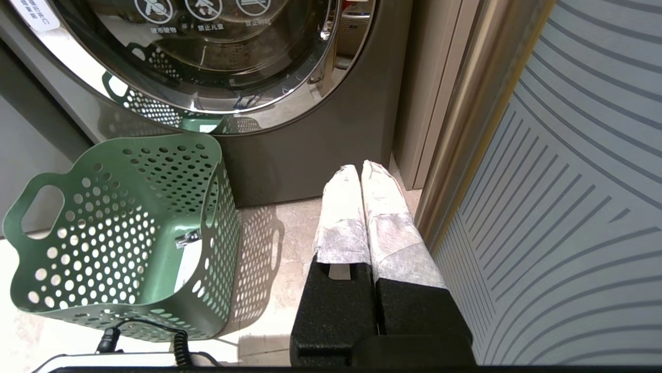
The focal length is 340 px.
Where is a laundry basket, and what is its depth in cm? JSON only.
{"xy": [146, 190], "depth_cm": 81.2}
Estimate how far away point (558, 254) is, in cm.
24.6
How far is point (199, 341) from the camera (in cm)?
73.0
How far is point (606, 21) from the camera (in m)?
0.183
